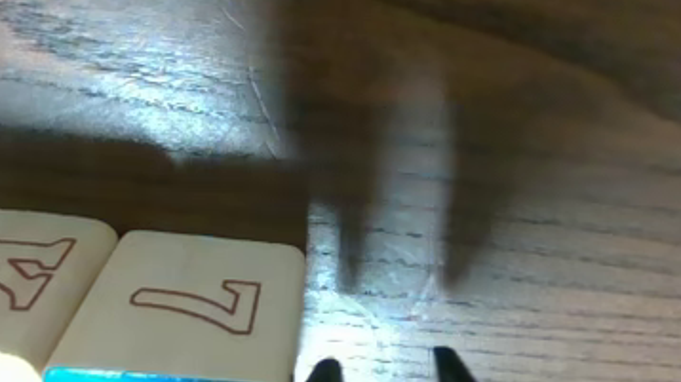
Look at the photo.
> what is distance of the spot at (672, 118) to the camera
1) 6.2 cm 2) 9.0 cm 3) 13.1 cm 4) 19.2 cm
2) 9.0 cm
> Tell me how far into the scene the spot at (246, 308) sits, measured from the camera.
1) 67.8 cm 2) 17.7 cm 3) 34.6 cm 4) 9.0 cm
4) 9.0 cm
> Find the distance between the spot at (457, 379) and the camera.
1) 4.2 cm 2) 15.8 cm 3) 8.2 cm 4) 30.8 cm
3) 8.2 cm
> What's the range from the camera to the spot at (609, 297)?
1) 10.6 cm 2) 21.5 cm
1) 10.6 cm
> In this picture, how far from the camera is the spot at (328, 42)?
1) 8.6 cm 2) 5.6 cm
1) 8.6 cm
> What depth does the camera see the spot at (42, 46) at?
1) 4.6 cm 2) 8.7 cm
2) 8.7 cm
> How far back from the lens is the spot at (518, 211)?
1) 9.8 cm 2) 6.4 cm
1) 9.8 cm
